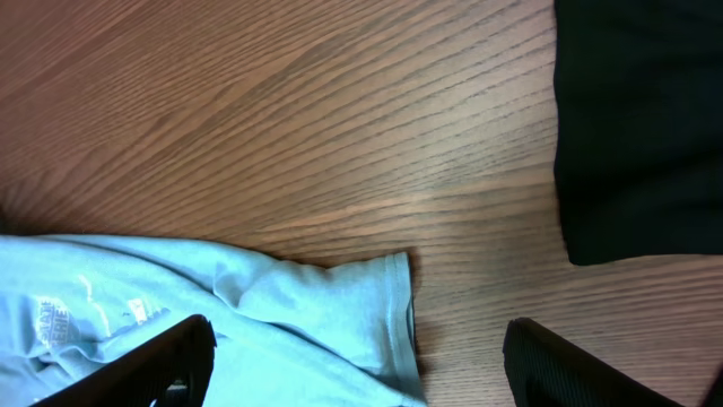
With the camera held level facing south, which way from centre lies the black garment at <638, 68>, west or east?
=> west
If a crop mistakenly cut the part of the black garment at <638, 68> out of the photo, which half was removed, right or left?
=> right
